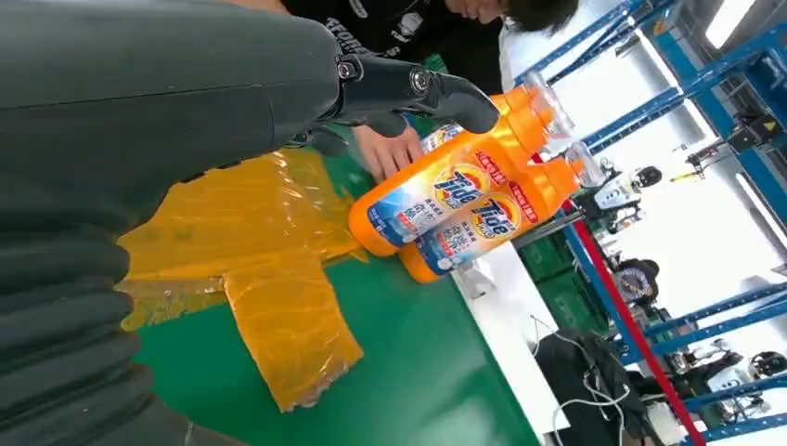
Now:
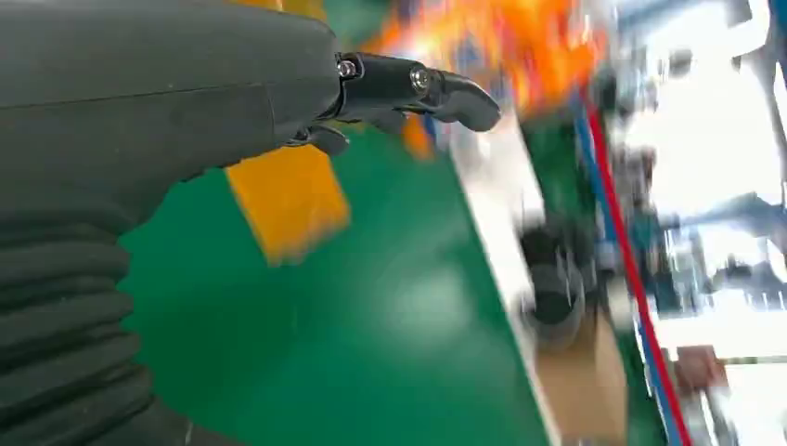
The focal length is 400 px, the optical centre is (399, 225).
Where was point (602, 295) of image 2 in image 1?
[643, 417]
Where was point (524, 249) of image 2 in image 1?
[546, 372]
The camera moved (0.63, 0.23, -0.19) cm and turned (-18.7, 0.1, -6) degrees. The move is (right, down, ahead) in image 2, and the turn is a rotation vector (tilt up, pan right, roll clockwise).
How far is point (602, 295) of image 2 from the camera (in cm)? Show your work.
Match in image 1: (643, 417)
Lens distortion: small
Corrected for the turn = (643, 417) rotated by (18.7, -0.1, 6) degrees = (605, 295)
Disparity in x = 605 - 602 = 3 px, too small to triangulate
Depth by eye ≈ 82.5 cm
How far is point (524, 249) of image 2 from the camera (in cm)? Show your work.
Match in image 1: (546, 372)
Lens distortion: small
Corrected for the turn = (546, 372) rotated by (18.7, -0.1, 6) degrees = (527, 249)
Disparity in x = 527 - 524 = 3 px, too small to triangulate
Depth by eye ≈ 84.1 cm
